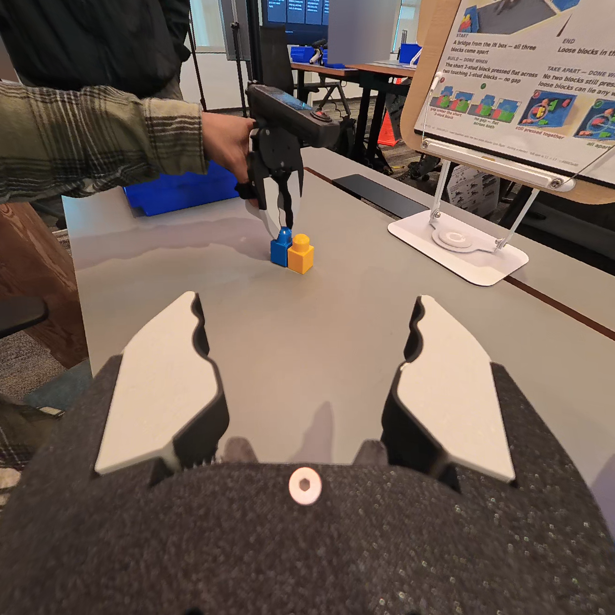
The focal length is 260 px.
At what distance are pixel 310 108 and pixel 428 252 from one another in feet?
1.025

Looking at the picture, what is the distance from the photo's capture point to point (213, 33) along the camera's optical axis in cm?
385.6

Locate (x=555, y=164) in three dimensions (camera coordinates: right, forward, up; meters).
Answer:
(0.314, 0.327, 0.182)

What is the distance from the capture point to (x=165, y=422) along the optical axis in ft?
0.209

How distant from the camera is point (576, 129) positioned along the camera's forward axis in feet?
1.006

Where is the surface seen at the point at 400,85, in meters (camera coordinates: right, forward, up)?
(0.635, 1.768, 1.520)

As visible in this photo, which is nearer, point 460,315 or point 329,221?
point 460,315

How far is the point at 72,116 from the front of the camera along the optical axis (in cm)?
29.1

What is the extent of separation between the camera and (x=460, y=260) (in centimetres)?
46.3

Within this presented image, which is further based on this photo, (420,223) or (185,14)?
(185,14)

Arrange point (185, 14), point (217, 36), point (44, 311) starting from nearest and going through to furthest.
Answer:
point (44, 311) < point (185, 14) < point (217, 36)

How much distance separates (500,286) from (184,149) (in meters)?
0.517

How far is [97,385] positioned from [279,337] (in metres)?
0.268

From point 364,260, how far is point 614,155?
0.310 meters

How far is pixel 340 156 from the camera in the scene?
0.847 meters

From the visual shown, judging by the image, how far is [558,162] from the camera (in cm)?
32.4

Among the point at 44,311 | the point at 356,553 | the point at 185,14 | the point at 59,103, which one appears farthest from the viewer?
the point at 185,14

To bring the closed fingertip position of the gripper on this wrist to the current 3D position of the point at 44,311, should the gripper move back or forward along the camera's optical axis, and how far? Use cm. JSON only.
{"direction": "forward", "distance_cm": 30.7}

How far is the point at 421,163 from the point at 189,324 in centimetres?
304.1

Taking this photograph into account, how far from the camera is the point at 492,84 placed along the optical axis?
1.145 ft

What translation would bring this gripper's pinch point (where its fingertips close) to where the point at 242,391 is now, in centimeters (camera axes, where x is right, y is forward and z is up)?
(-7.2, 14.4, -10.3)

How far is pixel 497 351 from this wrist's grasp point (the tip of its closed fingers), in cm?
31.8

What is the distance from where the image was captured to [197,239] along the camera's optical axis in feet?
1.604

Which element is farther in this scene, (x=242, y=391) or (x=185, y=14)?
(x=185, y=14)

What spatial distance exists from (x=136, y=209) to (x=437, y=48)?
61.5 centimetres

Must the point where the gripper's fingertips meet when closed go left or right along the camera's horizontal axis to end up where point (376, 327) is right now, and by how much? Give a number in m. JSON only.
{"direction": "right", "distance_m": 0.096}

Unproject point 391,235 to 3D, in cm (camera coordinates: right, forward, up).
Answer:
(17.1, 52.1, 14.5)
